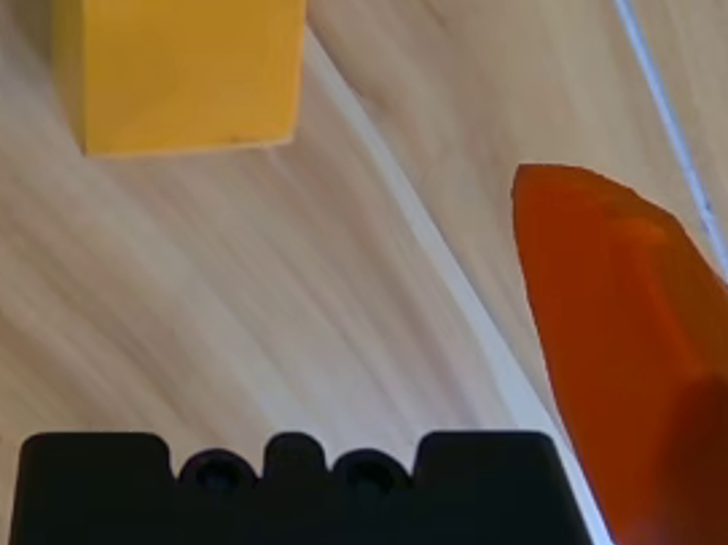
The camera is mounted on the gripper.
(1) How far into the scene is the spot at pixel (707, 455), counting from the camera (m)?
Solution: 0.120 m
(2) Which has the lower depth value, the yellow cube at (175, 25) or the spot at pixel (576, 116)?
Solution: The yellow cube at (175, 25)
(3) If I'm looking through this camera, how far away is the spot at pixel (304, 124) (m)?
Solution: 0.243 m
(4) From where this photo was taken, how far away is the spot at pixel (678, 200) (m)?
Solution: 0.301 m
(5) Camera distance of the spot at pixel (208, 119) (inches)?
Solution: 7.4 in
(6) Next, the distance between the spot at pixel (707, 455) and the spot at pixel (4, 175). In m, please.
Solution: 0.155 m
